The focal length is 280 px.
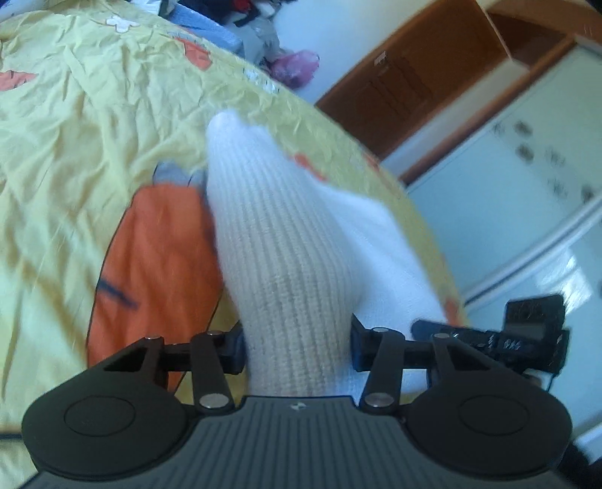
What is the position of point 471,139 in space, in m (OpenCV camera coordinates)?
(0.953, -0.616, 1.245)

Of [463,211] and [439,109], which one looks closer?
[463,211]

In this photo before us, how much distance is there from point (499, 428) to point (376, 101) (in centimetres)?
256.0

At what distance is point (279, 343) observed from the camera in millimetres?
120

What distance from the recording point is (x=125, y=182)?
17.3 cm

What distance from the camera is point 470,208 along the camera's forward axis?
1165 millimetres

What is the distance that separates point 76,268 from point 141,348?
84 mm

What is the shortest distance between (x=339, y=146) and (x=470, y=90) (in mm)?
2358

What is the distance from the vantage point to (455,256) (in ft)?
3.819

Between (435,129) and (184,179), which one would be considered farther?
(435,129)

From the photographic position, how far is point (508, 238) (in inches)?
37.16

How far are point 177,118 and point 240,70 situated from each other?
1.031 ft

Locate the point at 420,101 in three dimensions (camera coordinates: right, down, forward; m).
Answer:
(1.100, -1.356, 2.107)

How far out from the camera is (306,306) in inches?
4.98

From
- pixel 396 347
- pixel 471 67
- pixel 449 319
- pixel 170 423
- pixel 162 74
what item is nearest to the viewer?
pixel 170 423

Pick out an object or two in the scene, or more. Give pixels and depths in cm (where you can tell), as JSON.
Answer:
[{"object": "yellow sheet", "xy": [87, 124], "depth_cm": 16.4}, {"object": "knit", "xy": [297, 263]}]

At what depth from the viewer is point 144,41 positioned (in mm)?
276

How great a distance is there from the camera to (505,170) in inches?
40.68
